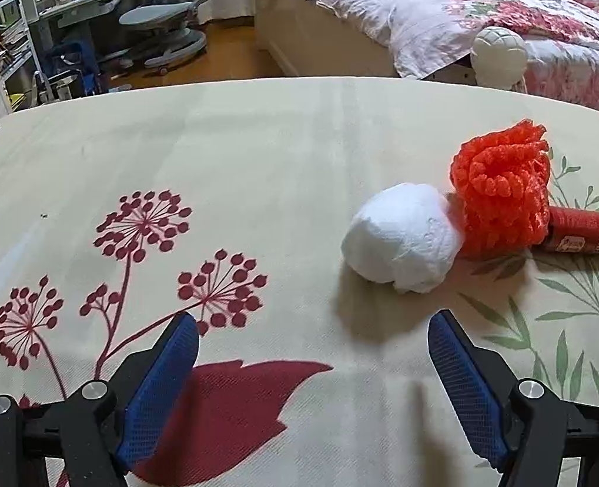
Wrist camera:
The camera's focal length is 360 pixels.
<question>Can you tell if point (443, 48) is closer to the camera than point (50, 207)?
A) Yes B) No</question>
<answer>B)</answer>
<question>i need the depth for point (51, 156)
A) 44.9 cm B) 6.6 cm C) 23.7 cm D) 12.5 cm</question>
<answer>C)</answer>
<question>For this photo, is point (124, 216) or point (247, 114) closer to the camera?
A) point (247, 114) B) point (124, 216)</question>
<answer>B)</answer>
<question>What is the depth value of point (89, 102)?
A) 178.1 cm B) 53.8 cm C) 97.9 cm D) 29.6 cm</question>
<answer>D)</answer>
<question>How far off is point (158, 274) from whoever took this picture?
A) 16.1 cm B) 9.8 cm</question>
<answer>A)</answer>
